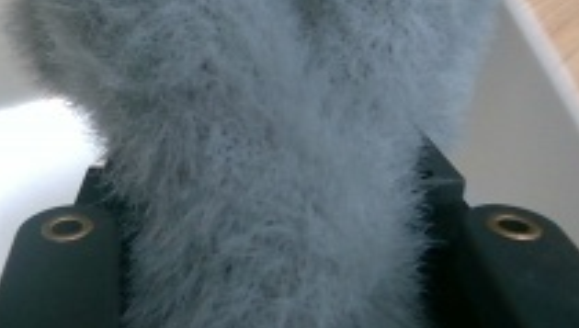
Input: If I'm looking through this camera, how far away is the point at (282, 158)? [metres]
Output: 0.078 metres
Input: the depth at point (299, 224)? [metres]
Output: 0.075 metres
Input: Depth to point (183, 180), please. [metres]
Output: 0.076 metres
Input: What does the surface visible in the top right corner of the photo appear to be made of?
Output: Light brown wood
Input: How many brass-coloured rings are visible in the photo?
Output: Two rings
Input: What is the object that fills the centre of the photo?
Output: It is a fluffy grey item that resembles a soft toy or a piece of faux fur.
